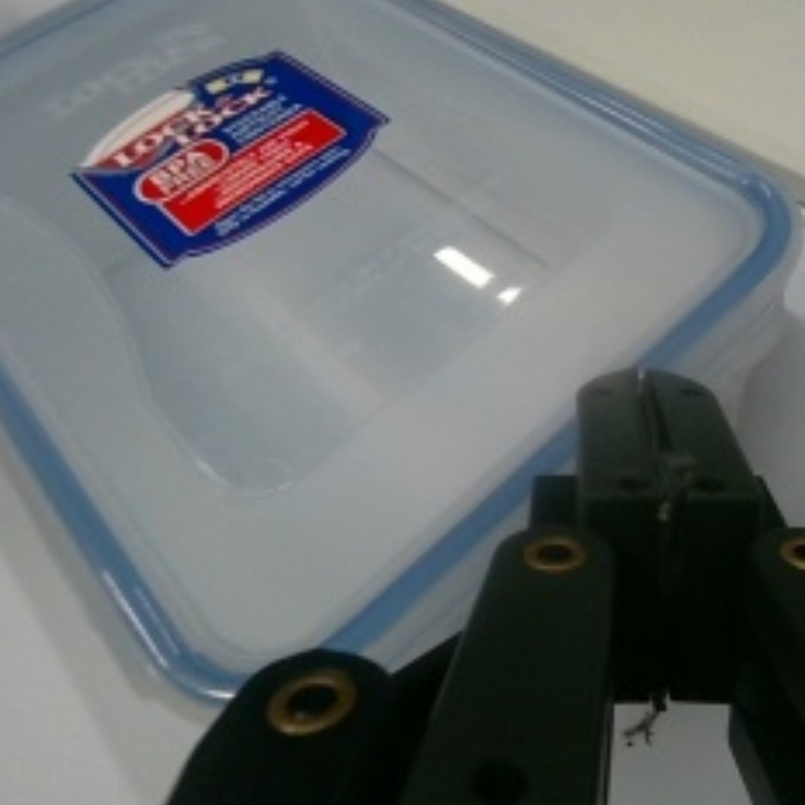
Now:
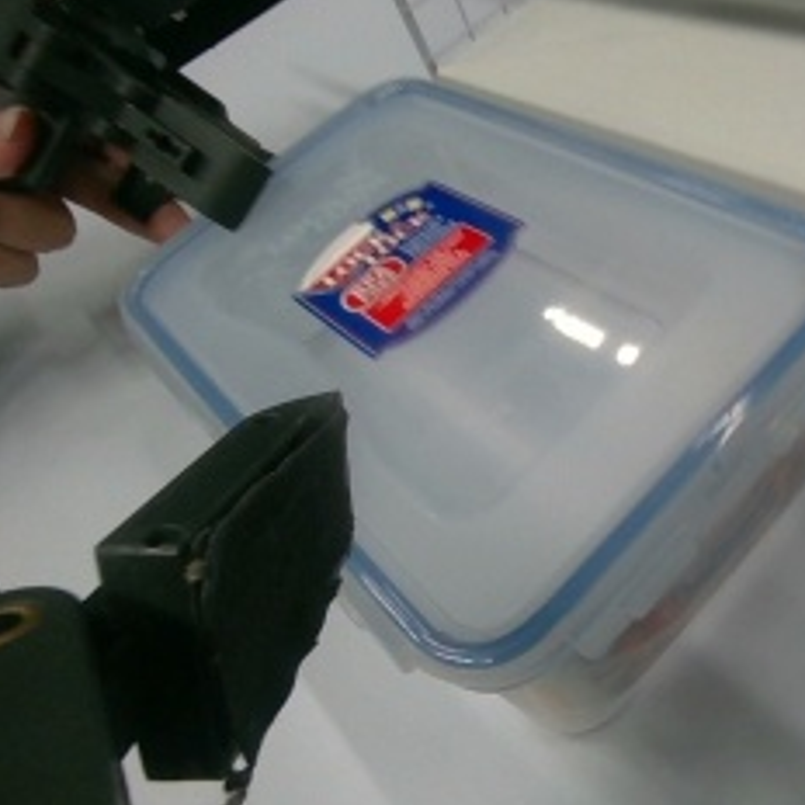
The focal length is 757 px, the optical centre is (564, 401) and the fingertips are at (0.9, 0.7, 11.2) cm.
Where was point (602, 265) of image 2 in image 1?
[481, 184]
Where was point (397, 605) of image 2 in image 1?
[143, 612]
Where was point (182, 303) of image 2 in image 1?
out of view
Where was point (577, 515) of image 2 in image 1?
[418, 496]
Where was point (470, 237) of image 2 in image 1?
[315, 127]
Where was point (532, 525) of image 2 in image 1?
[353, 507]
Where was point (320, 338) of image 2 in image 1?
[99, 234]
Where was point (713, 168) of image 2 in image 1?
[632, 96]
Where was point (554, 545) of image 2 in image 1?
[381, 534]
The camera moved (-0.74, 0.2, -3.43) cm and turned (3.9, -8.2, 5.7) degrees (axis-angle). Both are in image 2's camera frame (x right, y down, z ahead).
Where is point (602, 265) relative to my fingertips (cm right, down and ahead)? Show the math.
In image 1: (481, 184)
Lens distortion: small
Without the rotation = (481, 184) rotated by (-3.9, 8.2, -5.7) degrees = (572, 244)
Parallax in x = 572 − 602 = -30 px
Pixels from centre = 572 − 564 = 8 px
Depth = (focal length × move right − pixels from centre × move ahead) / parallax = (757 × (-0.74) − 8 × (-3.43)) / (-30) = (-560.18 − (-27.44)) / (-30) = -532.74 / (-30) = 17.8 cm
Right of the camera = (x − centre x) × depth / focal length = (602 − 564) × 17.8 / 757 = 0.9 cm
Down from the camera = (y − centre y) × depth / focal length = (265 − 401) × 17.8 / 757 = -3.2 cm
From the fingertips = (right, down, depth) − fingertips = (0.9, -3.2, 17.8) − (0.9, 0.7, 11.2) = (0.0, -3.9, 6.6) cm
Would closing now pinch that exact spot? no
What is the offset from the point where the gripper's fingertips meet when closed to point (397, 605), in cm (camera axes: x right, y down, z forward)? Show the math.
In image 1: (143, 612)
Lens distortion: small
Without the rotation = (143, 612) rotated by (-3.9, 8.2, -5.7) degrees = (291, 687)
Parallax in x = 291 − 397 = -106 px
Pixels from centre = 291 − 564 = -273 px
Depth = (focal length × move right − pixels from centre × move ahead) / parallax = (757 × (-0.74) − (-273) × (-3.43)) / (-106) = (-560.18 − 936.39) / (-106) = -1496.57 / (-106) = 14.1 cm
Right of the camera = (x − centre x) × depth / focal length = (397 − 564) × 14.1 / 757 = -3.1 cm
Down from the camera = (y − centre y) × depth / focal length = (605 − 401) × 14.1 / 757 = 3.8 cm
From the fingertips = (right, down, depth) − fingertips = (-3.1, 3.8, 14.1) − (0.9, 0.7, 11.2) = (-4.0, 3.1, 2.9) cm
Would closing now pinch that exact spot? no
